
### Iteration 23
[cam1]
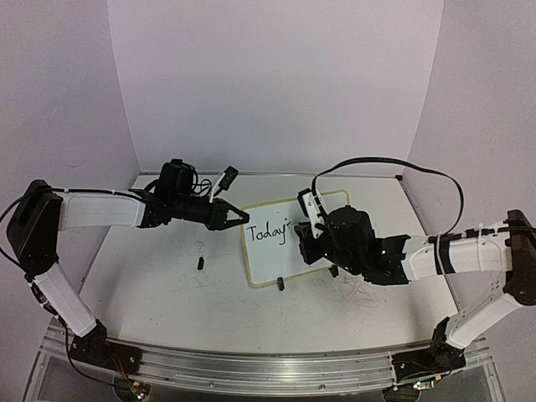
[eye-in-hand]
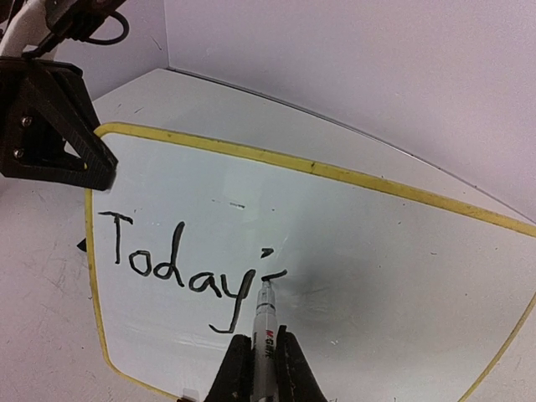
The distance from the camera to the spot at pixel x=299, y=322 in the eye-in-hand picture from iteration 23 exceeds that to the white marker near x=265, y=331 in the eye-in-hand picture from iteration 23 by 52 millimetres.

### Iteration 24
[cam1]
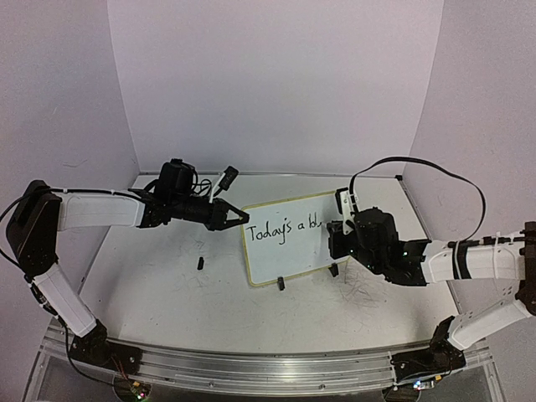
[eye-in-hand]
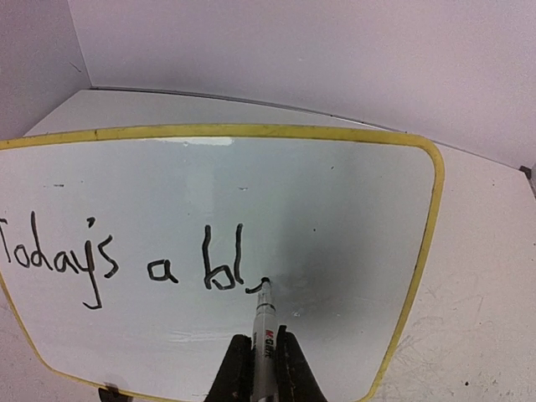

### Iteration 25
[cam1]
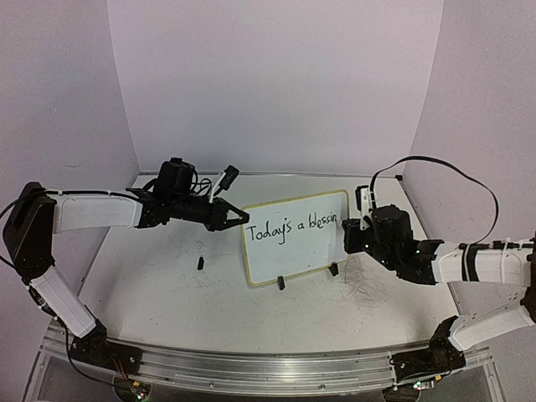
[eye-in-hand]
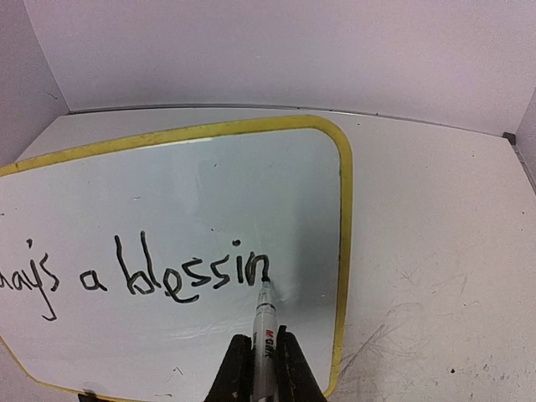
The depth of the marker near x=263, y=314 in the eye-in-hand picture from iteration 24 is 111 millimetres.
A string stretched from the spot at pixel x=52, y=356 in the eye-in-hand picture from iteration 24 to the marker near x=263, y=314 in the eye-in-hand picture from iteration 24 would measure 215 millimetres.
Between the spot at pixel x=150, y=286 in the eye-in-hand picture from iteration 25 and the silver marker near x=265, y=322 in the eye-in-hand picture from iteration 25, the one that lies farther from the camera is the spot at pixel x=150, y=286 in the eye-in-hand picture from iteration 25.
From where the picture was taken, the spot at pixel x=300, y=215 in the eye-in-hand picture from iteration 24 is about 135 millimetres away.
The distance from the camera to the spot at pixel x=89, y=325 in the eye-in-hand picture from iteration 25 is 158 millimetres.
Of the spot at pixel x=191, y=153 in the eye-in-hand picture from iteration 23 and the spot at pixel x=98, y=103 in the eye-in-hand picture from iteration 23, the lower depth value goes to the spot at pixel x=191, y=153 in the eye-in-hand picture from iteration 23.
